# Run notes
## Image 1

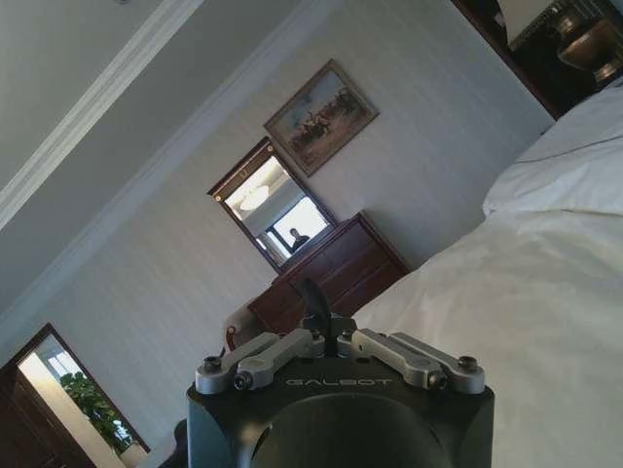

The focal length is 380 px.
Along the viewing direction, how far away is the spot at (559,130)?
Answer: 1.12 m
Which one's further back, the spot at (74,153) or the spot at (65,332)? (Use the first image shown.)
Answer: the spot at (65,332)
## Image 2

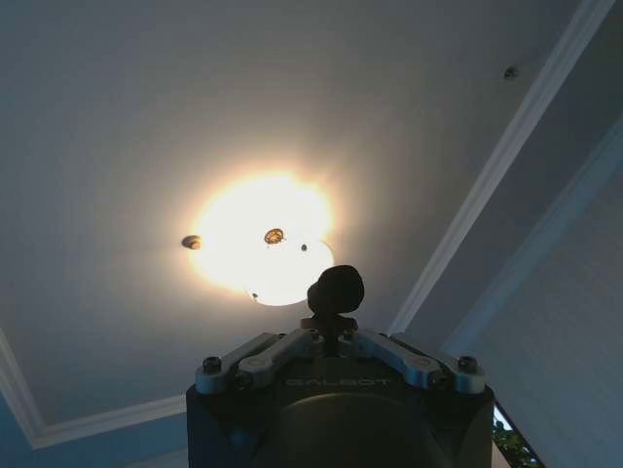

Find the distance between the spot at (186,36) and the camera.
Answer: 0.80 m
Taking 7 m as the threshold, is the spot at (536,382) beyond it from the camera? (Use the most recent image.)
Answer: nope
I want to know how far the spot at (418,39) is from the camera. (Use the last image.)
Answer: 1.34 m
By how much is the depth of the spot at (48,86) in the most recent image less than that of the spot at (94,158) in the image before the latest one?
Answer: 2.08 m
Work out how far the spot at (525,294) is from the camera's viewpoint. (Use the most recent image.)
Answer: 3.13 m
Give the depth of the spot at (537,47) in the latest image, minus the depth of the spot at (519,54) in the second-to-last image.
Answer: -1.17 m
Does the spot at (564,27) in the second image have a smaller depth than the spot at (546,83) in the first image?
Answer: yep
